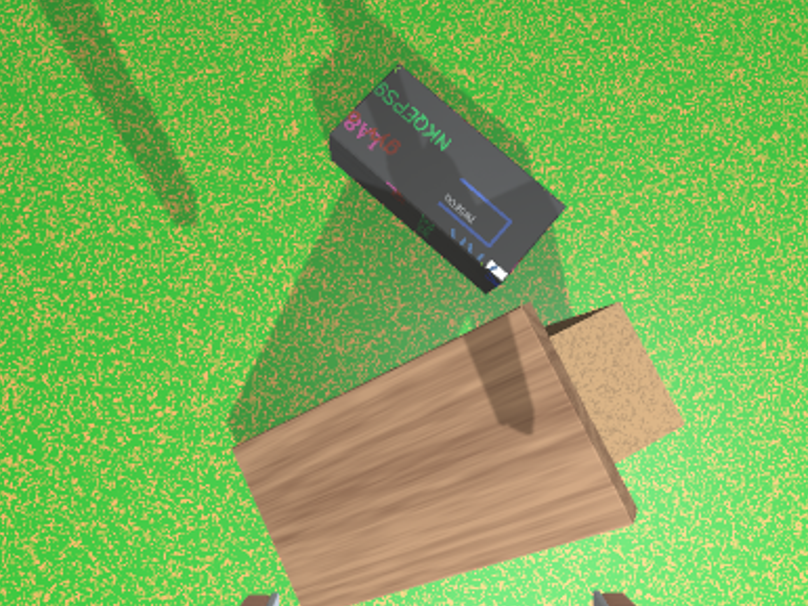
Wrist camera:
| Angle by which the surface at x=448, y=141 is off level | 0° |
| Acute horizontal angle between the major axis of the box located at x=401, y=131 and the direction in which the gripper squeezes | 41° |
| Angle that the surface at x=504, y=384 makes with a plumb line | 54° |
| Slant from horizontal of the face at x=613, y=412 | 0° |
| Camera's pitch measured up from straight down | 10° |
